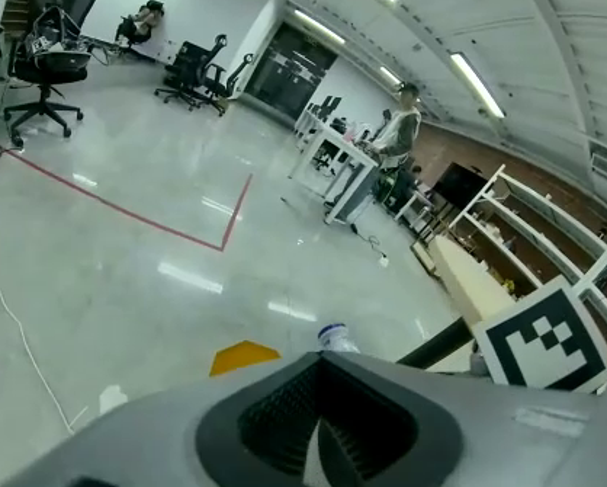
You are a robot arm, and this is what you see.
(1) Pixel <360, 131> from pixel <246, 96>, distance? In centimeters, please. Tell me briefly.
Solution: A string stretched from pixel <360, 131> to pixel <246, 96> would measure 333.5cm.
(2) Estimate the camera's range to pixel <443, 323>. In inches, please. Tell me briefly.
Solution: Pixel <443, 323> appears at a camera distance of 76.4in.
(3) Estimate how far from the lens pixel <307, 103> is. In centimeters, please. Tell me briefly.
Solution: The estimated depth of pixel <307, 103> from the camera is 502.9cm.
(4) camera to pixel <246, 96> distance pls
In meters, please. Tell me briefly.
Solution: The distance between the lens and pixel <246, 96> is 4.935m.
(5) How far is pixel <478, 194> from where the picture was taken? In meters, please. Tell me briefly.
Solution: Along the camera's viewing axis, pixel <478, 194> is 2.758m out.
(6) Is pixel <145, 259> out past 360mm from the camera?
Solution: yes
